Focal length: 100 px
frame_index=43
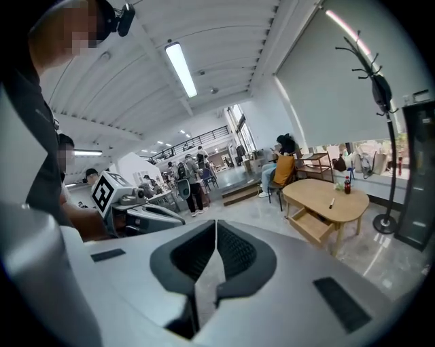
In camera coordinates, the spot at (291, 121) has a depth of 180 cm.
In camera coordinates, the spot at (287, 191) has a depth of 114 cm.
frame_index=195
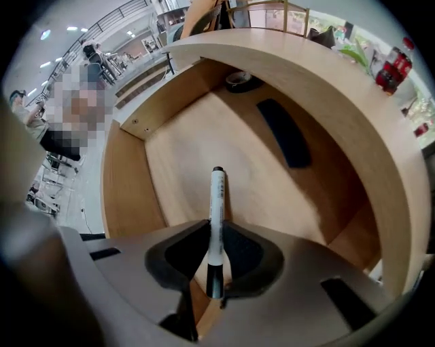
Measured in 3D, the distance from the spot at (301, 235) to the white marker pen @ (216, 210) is 13 cm.
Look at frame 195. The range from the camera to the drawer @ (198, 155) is 16 cm.
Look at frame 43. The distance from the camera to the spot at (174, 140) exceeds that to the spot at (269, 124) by 148 cm.
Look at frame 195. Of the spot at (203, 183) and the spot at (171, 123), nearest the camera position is the spot at (203, 183).
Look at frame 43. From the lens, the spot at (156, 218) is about 15 cm away.
